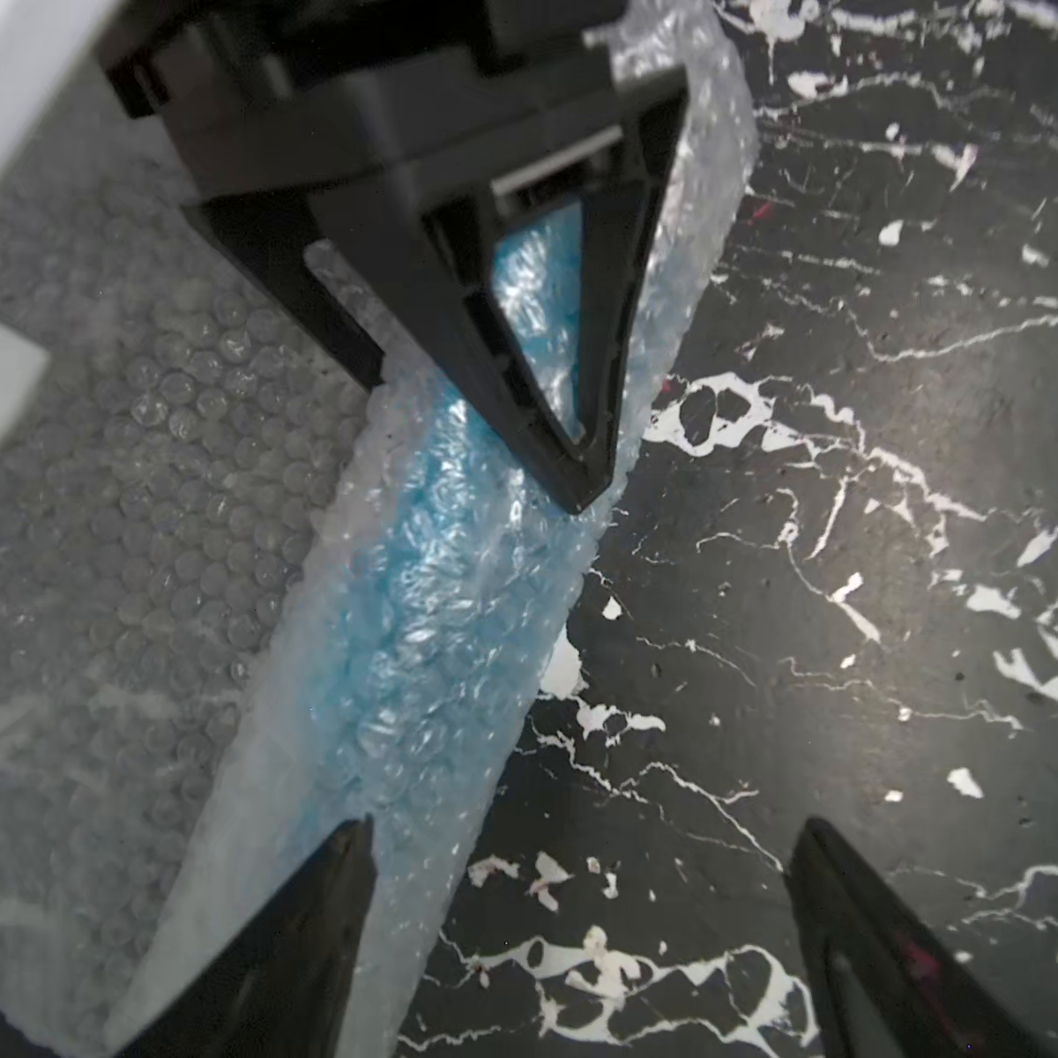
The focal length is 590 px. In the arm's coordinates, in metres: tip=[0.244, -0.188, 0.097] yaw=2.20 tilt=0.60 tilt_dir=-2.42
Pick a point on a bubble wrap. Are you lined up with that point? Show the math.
Bubble wrap: at (210, 637)
Spot straight below the gripper: (603, 733)
Gap right in the picture ≈ -0.124 m
Gap up in the picture ≈ 0.027 m
Picture right, in the arm's axes = (cos(yaw), sin(yaw)) = (cos(2.20), sin(2.20)) = (-0.589, 0.808)
Picture up, in the arm's axes = (-sin(yaw), cos(yaw)) = (-0.808, -0.589)
Move = gap right × picture right + gap up × picture up = -0.124 × (-0.589, 0.808) + 0.027 × (-0.808, -0.589) = (0.051, -0.116) m
Target = tip + move = (0.244, -0.188) + (0.051, -0.116) = (0.295, -0.304) m
Distance to move = √(0.051² + (-0.116)²) = 0.127 m
Lined up (within 0.02 m)? 0.127 ≥ 0.02, so no
